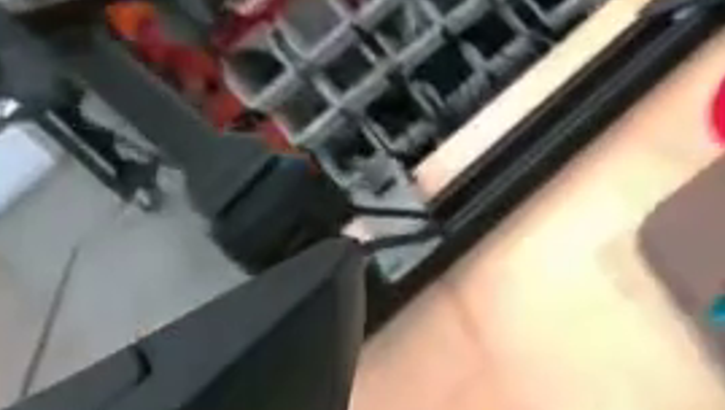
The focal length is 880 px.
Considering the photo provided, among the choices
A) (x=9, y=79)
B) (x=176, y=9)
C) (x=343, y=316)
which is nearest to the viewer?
(x=343, y=316)

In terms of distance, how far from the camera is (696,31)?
62.5 cm

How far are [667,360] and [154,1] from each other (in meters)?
0.306

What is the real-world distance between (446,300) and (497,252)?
0.050 meters

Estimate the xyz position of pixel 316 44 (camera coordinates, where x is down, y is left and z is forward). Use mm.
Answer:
(-410, 107, 2251)

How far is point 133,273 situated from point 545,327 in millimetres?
3656

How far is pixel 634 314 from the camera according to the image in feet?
1.589

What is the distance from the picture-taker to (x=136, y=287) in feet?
12.723

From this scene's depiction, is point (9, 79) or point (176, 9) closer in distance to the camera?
point (9, 79)

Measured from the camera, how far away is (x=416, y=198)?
737 millimetres

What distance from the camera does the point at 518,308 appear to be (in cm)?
56.4

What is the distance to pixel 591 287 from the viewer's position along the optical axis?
527 mm

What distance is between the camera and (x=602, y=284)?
0.521m

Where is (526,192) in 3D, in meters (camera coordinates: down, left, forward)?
(-0.009, -0.126, 0.654)

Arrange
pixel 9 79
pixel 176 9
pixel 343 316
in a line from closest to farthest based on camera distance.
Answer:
pixel 343 316
pixel 9 79
pixel 176 9

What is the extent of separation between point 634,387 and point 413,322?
0.734ft

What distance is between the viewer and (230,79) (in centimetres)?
234.1

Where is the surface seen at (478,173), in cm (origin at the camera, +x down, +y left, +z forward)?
(-2.5, -9.5, 69.5)

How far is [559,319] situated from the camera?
1.734 ft

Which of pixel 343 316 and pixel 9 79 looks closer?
pixel 343 316
